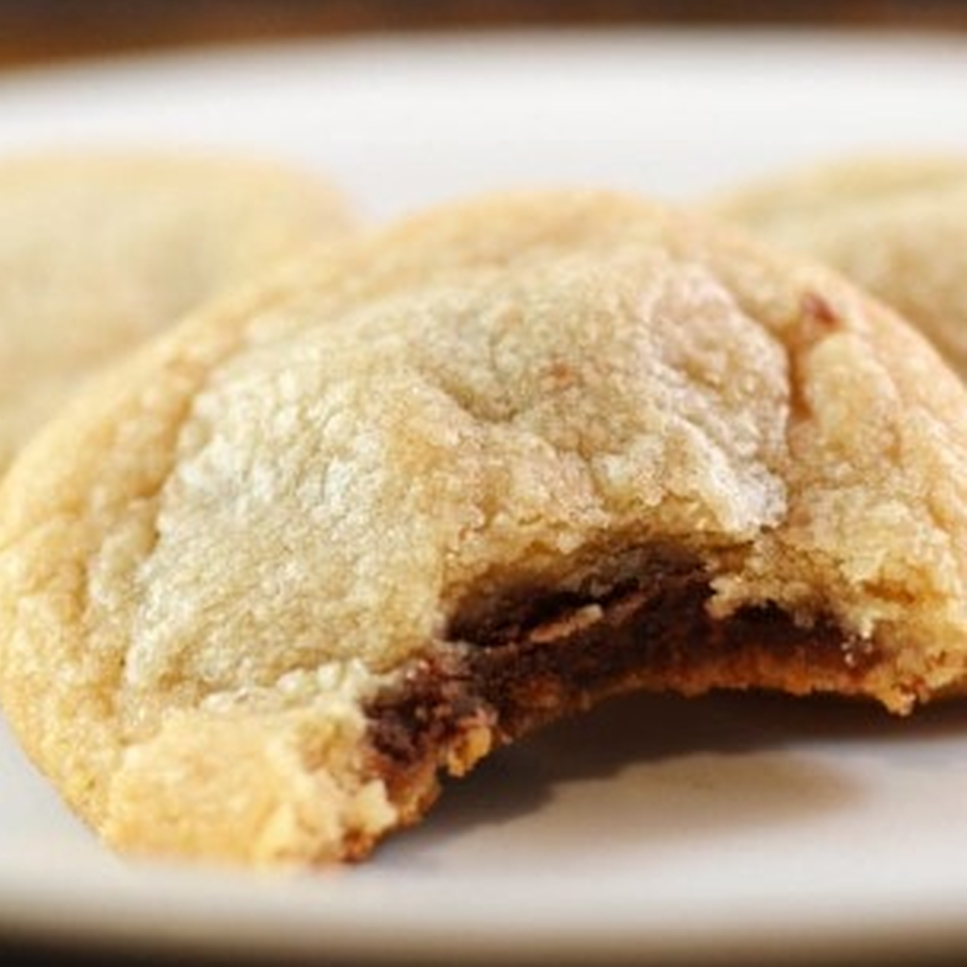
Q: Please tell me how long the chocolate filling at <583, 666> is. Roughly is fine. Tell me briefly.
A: I'd guess 37 mm.
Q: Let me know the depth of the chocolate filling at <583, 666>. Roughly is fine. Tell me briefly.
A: Roughly 305 mm from the viewpoint.
